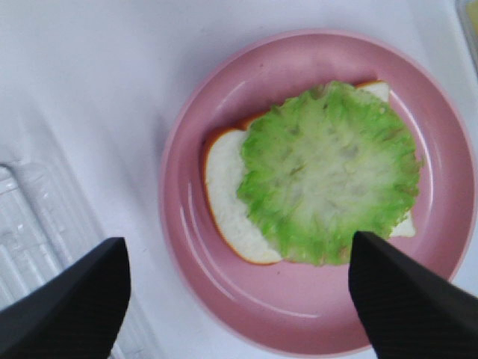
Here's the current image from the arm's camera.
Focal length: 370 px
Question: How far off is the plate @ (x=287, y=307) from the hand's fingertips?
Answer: 16.1 centimetres.

